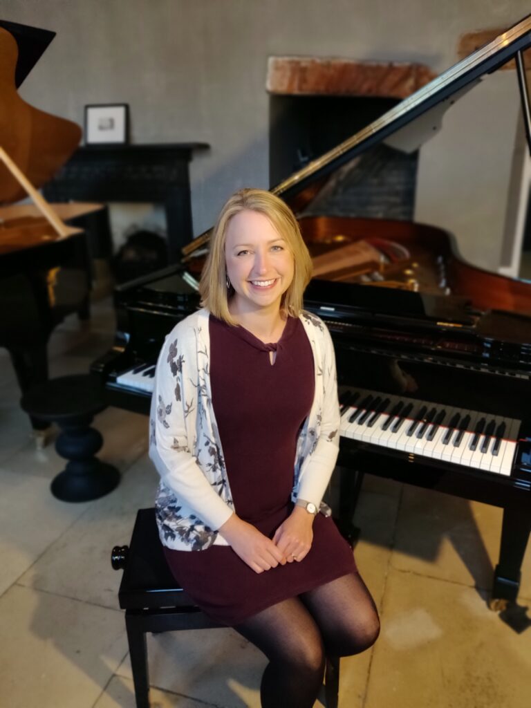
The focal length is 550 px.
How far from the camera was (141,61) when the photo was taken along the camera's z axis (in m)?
2.11

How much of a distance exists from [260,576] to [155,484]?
4.33 feet

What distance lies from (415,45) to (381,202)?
102 inches

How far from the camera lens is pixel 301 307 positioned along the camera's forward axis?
4.56ft

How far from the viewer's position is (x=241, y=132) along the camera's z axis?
2.65 meters

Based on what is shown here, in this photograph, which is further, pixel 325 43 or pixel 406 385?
pixel 325 43

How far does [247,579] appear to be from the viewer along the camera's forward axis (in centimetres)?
122

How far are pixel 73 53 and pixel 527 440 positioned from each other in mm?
1675

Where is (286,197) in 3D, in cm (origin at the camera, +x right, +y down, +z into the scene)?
(7, -53, 185)

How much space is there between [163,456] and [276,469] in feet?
0.90

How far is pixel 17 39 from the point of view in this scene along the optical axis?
4.73ft

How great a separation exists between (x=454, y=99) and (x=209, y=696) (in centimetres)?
198

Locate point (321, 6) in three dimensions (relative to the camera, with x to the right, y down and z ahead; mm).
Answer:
(230, -1437, 2279)

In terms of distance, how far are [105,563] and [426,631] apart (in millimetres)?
1118

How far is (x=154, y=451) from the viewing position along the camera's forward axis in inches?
51.7

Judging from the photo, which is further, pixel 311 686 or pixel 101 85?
pixel 101 85

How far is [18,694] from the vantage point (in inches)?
60.6

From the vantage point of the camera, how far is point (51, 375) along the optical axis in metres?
3.54

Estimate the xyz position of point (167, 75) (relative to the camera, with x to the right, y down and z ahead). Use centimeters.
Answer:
(-46, -132, 261)

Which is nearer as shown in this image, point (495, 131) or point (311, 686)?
point (311, 686)

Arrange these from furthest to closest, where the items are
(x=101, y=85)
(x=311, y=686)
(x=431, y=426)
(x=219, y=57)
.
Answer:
1. (x=219, y=57)
2. (x=101, y=85)
3. (x=431, y=426)
4. (x=311, y=686)

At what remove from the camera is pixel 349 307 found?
1.76 m

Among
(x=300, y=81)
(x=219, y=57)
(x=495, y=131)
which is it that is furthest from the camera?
(x=495, y=131)
